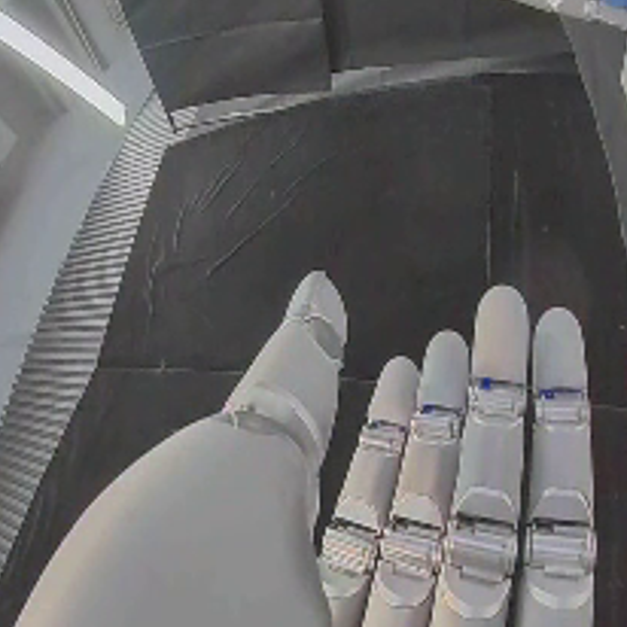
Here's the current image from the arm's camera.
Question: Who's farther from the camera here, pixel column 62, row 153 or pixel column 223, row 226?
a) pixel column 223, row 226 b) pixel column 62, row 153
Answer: b)

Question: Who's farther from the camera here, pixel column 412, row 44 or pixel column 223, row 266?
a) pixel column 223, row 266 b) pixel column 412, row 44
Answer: b)

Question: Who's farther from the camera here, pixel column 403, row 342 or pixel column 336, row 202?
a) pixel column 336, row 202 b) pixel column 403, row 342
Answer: a)

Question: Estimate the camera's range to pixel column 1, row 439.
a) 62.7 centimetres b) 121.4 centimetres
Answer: b)

